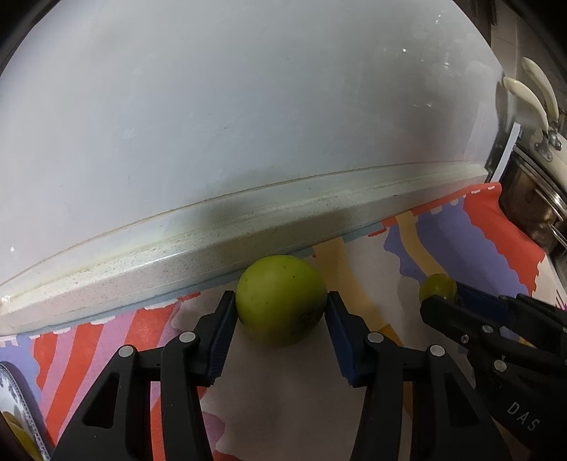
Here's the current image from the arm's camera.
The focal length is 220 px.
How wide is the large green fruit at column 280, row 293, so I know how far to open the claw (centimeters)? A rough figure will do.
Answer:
4
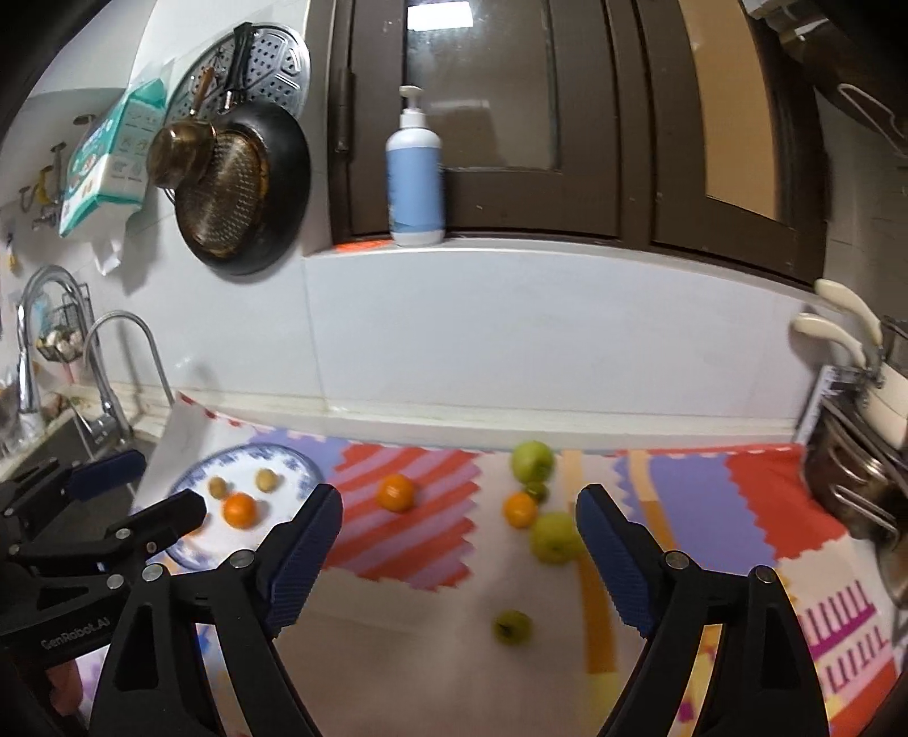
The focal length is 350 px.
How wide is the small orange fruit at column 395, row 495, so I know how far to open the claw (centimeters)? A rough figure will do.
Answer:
4
